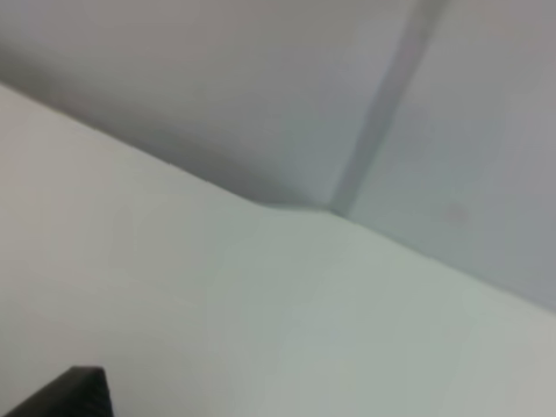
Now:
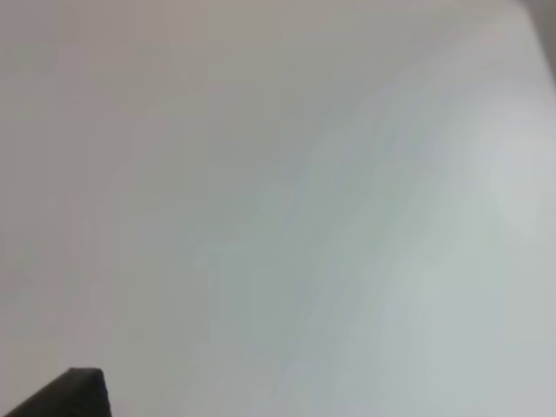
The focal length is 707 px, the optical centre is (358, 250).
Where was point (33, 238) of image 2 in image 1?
out of view
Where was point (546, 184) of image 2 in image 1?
out of view
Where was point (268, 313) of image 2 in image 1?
out of view
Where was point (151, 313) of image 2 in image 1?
out of view
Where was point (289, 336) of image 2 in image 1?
out of view
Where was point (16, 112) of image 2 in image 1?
out of view
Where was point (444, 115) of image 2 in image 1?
out of view
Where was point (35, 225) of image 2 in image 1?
out of view
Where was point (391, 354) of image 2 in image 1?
out of view
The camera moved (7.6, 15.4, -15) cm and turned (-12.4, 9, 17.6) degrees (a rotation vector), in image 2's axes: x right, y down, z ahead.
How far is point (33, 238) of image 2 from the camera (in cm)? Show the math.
Same point in image 1: out of view, so can't triangulate
Estimated depth ≈ 37.3 cm
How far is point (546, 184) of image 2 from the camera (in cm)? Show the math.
Same point in image 1: out of view, so can't triangulate
Estimated depth ≈ 46.5 cm
